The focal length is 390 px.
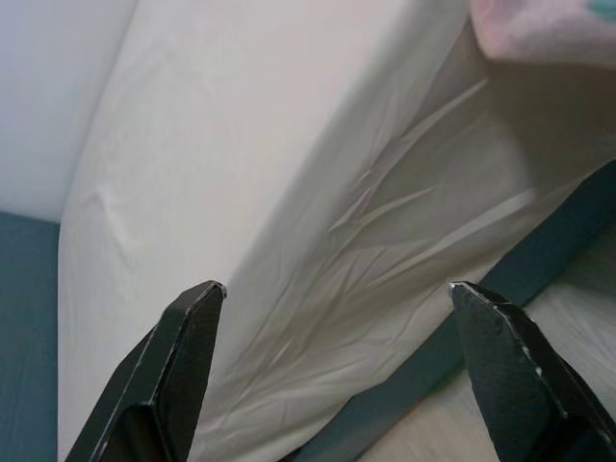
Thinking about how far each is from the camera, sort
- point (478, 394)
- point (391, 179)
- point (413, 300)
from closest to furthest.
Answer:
point (478, 394) → point (391, 179) → point (413, 300)

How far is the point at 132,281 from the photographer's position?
516 mm

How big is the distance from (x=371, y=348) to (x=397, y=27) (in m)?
0.27

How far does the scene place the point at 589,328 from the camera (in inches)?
20.18

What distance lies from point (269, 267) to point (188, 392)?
0.691 ft

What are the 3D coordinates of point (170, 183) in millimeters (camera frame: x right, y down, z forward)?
(-173, -56, 478)

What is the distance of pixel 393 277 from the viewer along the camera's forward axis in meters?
0.32

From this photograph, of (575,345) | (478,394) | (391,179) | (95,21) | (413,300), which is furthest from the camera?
(95,21)

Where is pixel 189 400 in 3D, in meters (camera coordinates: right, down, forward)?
(-0.026, 0.037, 0.083)

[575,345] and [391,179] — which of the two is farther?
[575,345]

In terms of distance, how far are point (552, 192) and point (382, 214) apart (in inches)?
5.55

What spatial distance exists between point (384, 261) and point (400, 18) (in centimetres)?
17.0

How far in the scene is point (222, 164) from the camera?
35.5cm

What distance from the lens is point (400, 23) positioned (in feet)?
0.72

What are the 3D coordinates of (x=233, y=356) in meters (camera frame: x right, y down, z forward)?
(-0.068, 0.110, 0.335)

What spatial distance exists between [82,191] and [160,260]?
0.61 meters

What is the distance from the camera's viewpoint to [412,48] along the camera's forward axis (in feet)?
0.73

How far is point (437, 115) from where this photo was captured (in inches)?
9.69

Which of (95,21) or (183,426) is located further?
(95,21)

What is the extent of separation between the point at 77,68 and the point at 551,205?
0.99 meters

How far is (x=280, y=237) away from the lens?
0.28 m

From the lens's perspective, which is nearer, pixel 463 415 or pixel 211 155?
pixel 211 155

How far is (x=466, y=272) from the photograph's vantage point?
1.110 feet
